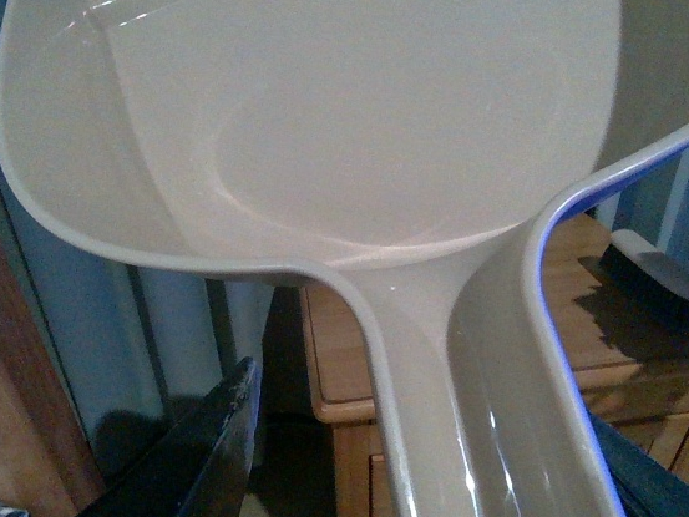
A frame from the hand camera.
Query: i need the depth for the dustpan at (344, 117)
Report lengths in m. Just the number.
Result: 0.178
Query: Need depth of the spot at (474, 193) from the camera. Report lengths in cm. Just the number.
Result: 15.7
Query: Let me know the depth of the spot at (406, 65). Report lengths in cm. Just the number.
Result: 17.8
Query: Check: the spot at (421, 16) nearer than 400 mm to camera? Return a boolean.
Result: True
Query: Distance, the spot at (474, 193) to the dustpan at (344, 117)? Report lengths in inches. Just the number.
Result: 2.1
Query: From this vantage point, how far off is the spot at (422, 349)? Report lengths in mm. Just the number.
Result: 83
